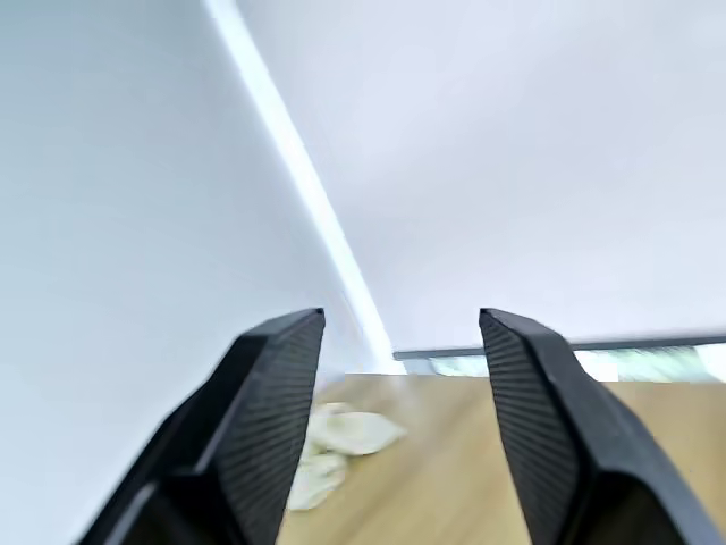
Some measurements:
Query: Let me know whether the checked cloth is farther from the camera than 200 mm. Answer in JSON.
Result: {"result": null}
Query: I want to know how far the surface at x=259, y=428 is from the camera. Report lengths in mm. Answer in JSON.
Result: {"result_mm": 66}
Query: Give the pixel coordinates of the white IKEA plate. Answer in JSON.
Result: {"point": null}
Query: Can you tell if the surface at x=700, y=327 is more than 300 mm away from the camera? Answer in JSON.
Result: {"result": true}
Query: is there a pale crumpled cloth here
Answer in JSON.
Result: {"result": true}
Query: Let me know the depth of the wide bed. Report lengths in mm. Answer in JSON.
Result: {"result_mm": null}
